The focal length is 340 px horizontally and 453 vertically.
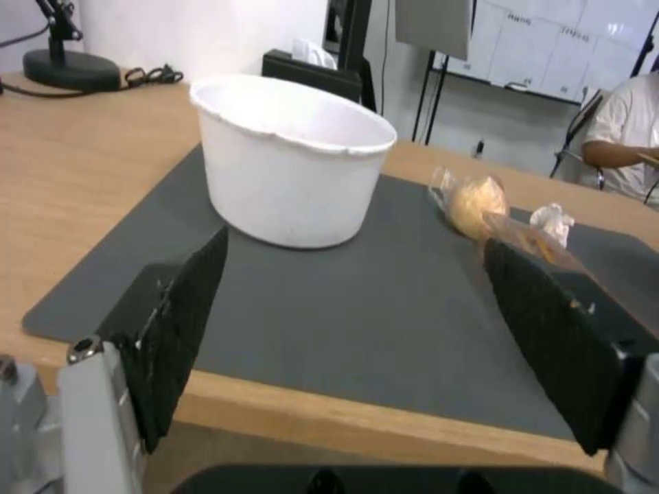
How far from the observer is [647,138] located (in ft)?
5.73

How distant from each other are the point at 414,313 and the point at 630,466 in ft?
0.78

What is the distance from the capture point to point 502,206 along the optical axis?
43.2 centimetres

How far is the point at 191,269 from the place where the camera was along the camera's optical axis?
10.0 cm

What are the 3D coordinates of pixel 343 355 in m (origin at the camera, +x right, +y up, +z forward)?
(0.011, -0.061, 0.253)

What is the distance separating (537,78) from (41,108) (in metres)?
3.20

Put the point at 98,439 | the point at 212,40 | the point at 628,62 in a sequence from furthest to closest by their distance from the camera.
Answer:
the point at 628,62 → the point at 212,40 → the point at 98,439

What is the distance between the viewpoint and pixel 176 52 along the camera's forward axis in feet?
2.47

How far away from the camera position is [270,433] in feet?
0.73

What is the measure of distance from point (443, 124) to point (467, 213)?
9.328 ft

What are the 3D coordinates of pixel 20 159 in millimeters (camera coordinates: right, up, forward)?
(-342, 74, 367)

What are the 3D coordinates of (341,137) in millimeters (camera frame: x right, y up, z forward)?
(18, 112, 451)

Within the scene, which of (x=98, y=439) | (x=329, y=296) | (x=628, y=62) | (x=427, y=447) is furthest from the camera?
(x=628, y=62)

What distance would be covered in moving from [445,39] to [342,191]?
5.492ft

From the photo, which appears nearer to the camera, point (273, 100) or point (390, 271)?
point (390, 271)

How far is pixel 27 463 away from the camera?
69 millimetres

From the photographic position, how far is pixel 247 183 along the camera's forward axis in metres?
0.31

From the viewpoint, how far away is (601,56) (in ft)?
8.71

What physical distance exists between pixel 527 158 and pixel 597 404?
3600 millimetres

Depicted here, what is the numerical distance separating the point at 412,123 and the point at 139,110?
2791 mm

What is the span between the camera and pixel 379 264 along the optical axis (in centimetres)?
35.3

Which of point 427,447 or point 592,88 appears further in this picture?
point 592,88

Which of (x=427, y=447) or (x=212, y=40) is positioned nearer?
(x=427, y=447)
